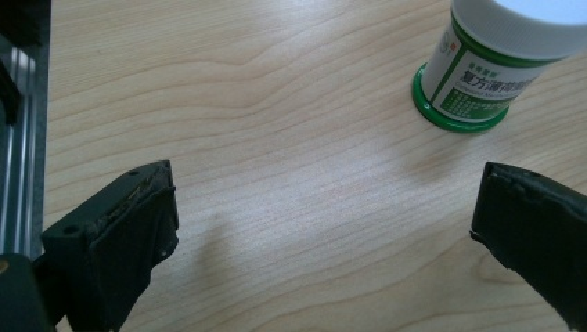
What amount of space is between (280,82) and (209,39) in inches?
1.80

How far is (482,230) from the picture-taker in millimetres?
83

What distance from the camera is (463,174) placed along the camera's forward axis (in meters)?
0.114

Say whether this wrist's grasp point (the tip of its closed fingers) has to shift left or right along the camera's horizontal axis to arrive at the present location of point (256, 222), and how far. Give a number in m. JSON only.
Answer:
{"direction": "left", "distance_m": 0.023}

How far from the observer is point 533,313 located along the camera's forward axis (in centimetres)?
9.4

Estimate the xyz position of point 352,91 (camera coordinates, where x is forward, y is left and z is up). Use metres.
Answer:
(0.132, -0.026, 0.033)

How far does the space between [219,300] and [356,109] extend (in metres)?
0.090

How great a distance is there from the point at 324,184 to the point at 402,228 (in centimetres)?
3.2

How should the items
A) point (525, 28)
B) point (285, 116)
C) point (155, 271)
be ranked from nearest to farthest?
point (525, 28)
point (155, 271)
point (285, 116)

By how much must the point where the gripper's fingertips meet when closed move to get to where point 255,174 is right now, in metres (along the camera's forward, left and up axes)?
(0.004, 0.024, 0.004)

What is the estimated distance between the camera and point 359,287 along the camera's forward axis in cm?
9.9

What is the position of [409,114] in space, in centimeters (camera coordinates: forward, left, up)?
(12.6, -4.8, 2.2)

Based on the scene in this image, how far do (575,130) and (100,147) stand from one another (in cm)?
19.5

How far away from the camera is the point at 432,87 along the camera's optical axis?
0.116 meters

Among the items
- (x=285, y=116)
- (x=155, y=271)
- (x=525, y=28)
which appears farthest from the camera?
(x=285, y=116)

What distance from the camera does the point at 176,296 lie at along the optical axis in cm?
10.0

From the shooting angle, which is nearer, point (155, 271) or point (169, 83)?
point (155, 271)

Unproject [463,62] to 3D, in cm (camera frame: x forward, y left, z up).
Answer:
(9.6, -5.4, 3.3)

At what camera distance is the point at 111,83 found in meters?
0.140

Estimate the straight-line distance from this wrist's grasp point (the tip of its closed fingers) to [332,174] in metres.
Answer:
0.007

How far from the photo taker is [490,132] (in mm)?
121

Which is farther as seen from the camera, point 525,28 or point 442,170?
point 442,170

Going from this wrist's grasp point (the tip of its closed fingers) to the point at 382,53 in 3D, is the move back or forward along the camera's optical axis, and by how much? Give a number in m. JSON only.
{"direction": "forward", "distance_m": 0.026}

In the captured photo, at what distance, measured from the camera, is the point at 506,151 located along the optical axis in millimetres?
117

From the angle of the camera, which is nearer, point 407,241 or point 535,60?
point 535,60

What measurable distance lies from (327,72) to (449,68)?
52 millimetres

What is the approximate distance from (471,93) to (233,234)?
9.7 centimetres
